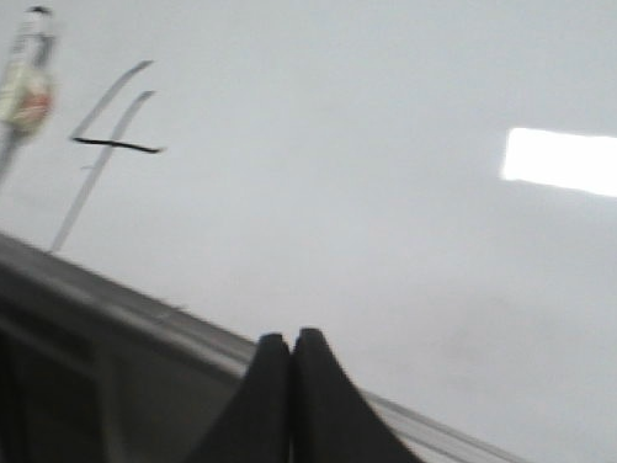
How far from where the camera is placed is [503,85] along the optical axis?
11.71 inches

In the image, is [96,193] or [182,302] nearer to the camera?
[182,302]

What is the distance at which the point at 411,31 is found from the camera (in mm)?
325

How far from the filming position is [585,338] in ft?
0.838

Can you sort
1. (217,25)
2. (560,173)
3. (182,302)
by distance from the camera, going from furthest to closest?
1. (217,25)
2. (182,302)
3. (560,173)

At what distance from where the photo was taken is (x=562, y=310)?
0.859 feet

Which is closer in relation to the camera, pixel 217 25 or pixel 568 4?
pixel 568 4

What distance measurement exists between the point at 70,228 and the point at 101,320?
66mm

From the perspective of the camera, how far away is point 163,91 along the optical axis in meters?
0.373

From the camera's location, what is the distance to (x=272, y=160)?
32.9 centimetres

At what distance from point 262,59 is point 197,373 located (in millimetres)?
182

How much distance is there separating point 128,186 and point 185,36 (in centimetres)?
10.5

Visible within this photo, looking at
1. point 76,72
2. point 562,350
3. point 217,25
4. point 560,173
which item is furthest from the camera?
point 76,72

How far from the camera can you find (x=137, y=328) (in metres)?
0.316

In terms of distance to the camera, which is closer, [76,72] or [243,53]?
[243,53]

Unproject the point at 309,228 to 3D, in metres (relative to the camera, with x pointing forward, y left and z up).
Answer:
(0.309, -0.001, 0.002)

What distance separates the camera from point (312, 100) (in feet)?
1.093

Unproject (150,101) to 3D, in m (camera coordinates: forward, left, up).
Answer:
(0.374, 0.099, 0.081)

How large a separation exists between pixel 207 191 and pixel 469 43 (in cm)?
16.0

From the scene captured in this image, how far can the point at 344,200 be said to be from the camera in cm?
30.8

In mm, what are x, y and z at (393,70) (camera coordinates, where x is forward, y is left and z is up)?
(321, -45, 86)

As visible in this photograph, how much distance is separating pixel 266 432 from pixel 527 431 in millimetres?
202

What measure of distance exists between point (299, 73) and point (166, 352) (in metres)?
0.170
